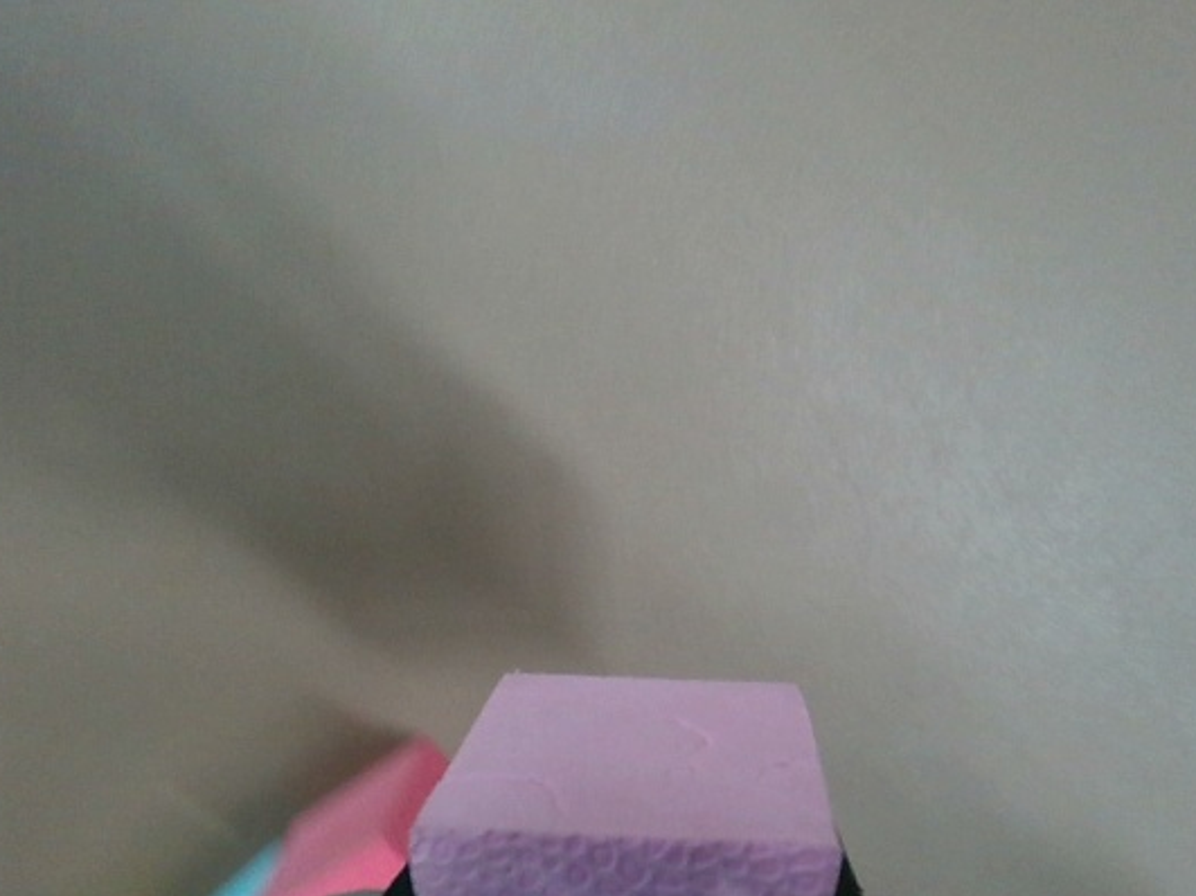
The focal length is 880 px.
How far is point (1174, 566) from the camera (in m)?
0.310
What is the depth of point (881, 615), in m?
0.305
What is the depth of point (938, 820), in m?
0.332
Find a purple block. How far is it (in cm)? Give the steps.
Location: (625, 840)
Edges: (415, 876), (836, 876)
Size in pixels = 836 - 415 = 421 px
Real size ≈ 5.8 cm
Distance from the camera = focal length · real size / size in pixels = 880 · 5.8 / 421 = 12.1 cm
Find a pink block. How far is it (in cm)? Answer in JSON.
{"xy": [343, 847], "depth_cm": 25.6}
